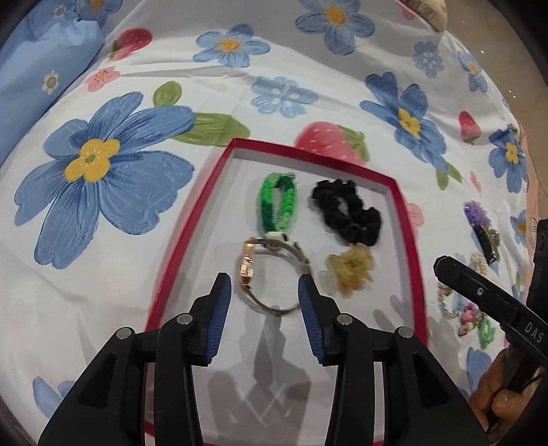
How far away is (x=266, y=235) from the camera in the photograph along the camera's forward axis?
0.584ft

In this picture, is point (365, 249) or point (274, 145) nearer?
point (365, 249)

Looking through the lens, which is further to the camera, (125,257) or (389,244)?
(389,244)

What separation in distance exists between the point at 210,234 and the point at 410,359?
16.8cm

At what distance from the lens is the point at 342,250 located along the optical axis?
7.58 inches

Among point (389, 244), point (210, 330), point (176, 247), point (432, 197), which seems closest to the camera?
point (210, 330)

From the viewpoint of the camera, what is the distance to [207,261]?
0.545ft

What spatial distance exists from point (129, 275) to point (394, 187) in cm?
30.0

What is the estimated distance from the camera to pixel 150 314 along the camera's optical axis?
115 mm

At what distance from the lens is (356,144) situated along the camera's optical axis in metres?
0.28

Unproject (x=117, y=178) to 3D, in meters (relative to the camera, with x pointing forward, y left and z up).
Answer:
(0.186, 0.159, 0.051)

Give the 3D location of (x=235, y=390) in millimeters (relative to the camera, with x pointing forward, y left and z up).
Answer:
(114, 20, -115)

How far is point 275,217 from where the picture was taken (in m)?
0.20

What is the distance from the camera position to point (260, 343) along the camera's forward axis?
13.8 cm

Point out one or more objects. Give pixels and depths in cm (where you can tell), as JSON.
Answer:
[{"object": "purple hair clip", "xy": [480, 220]}, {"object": "flowered bed sheet", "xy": [103, 164], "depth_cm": 18.9}, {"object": "green braided bracelet", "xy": [277, 202]}, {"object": "black scrunchie", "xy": [345, 212], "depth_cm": 21.0}, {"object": "red box", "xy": [186, 239], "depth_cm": 15.9}, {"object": "watch", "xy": [270, 274], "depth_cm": 17.0}]

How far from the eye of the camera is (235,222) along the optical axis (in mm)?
192

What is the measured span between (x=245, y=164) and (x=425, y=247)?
25.2cm

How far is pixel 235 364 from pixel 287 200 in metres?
0.15
